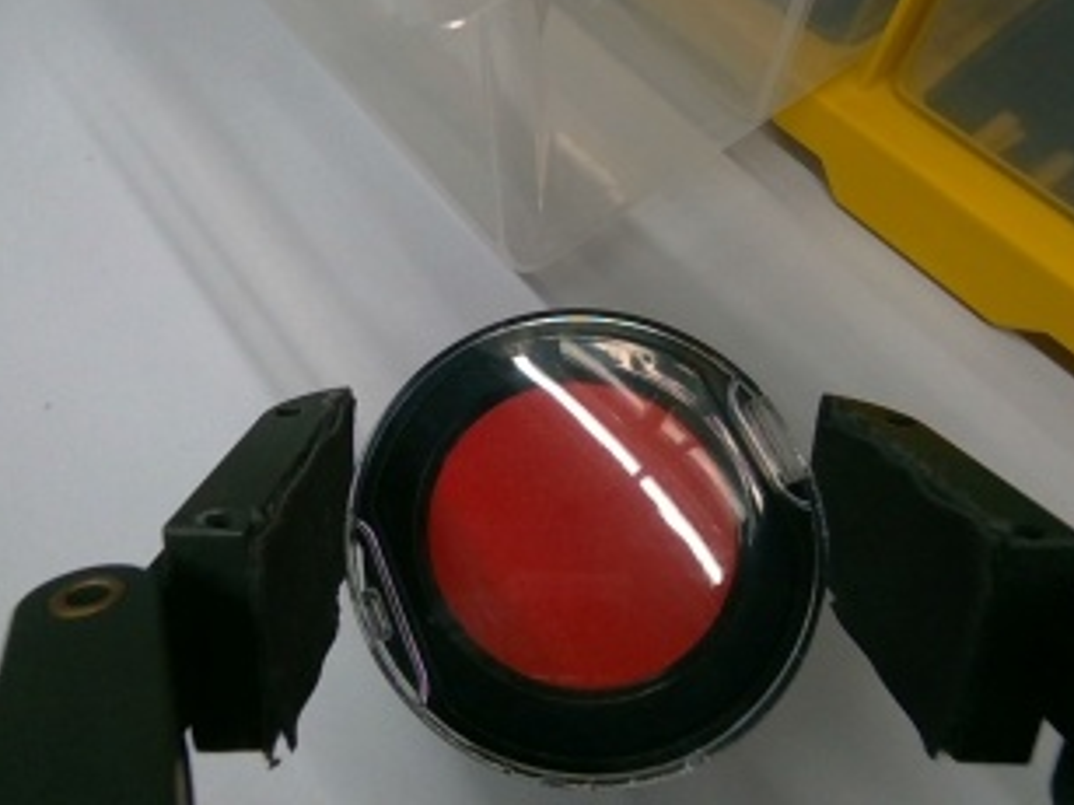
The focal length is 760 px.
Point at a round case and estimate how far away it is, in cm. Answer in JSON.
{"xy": [585, 561], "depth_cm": 8.0}
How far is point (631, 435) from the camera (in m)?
0.09
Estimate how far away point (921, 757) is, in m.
0.14
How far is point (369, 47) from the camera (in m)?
0.22
